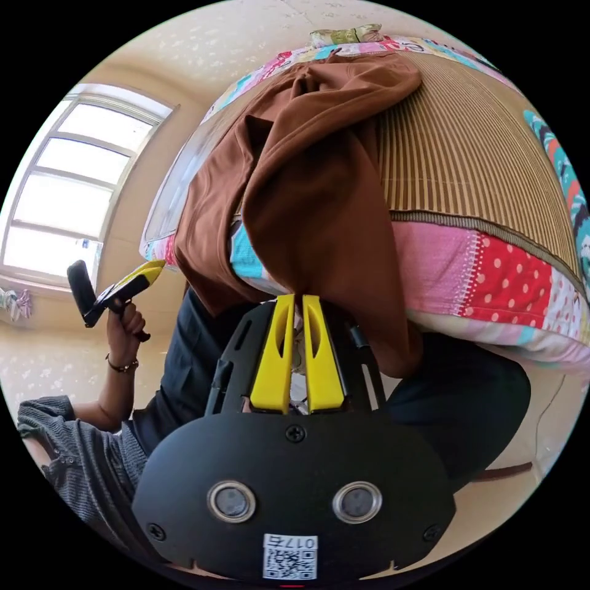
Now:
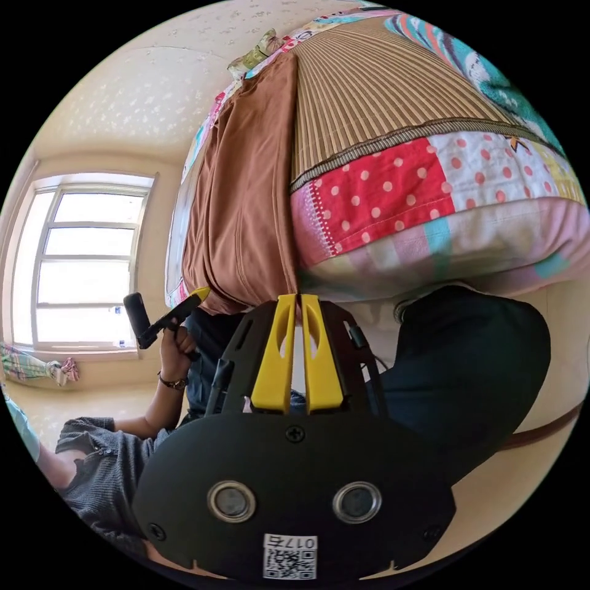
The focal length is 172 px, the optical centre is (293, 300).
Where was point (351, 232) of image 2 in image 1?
[489, 306]
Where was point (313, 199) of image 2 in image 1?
[476, 253]
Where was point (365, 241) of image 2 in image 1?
[493, 319]
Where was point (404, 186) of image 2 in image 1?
[532, 295]
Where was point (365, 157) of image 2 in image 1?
[523, 251]
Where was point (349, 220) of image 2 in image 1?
[493, 296]
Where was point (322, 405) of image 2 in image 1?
on the gripper
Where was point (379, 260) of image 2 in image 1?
[485, 333]
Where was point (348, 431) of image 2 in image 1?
on the gripper
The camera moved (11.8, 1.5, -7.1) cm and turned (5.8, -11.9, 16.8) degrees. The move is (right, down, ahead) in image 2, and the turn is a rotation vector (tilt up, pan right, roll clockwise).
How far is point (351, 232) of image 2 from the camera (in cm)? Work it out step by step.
Match in image 1: (489, 306)
Lens distortion: too large to triangulate
Estimated depth ≈ 11.9 cm
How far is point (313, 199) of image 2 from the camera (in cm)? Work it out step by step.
Match in image 1: (476, 253)
Lens distortion: too large to triangulate
Estimated depth ≈ 12.7 cm
